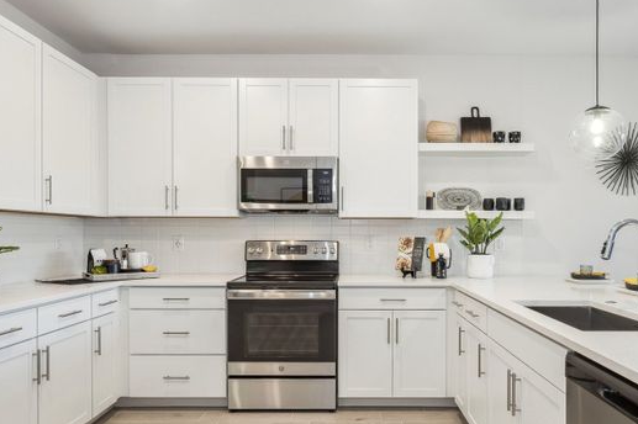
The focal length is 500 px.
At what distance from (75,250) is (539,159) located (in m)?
3.66

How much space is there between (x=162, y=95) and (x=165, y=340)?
1.75 metres

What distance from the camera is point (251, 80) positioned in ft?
12.4

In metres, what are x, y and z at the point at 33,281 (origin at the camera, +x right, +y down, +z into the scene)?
(-1.82, 0.47, 3.57)

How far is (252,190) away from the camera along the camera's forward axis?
373cm

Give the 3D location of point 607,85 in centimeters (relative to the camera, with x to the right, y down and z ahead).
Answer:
(231, -101, 378)

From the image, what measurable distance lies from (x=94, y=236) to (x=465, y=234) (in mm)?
2895

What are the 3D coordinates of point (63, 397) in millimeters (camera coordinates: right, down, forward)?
(-1347, 1006, 2891)

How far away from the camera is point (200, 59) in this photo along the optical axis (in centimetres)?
420

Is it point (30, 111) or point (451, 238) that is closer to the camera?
point (30, 111)

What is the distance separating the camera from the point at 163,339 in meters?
3.56

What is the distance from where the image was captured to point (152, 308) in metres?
3.58

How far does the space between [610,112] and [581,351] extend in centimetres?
166

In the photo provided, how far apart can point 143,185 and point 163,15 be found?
118 cm

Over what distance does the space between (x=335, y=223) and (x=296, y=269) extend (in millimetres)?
464

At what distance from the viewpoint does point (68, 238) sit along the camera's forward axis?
13.2 feet

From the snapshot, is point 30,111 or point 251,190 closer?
point 30,111

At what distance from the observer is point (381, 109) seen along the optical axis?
368cm

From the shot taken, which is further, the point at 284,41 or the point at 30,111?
the point at 284,41

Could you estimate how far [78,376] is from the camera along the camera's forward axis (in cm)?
305

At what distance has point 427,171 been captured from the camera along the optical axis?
3.93 metres
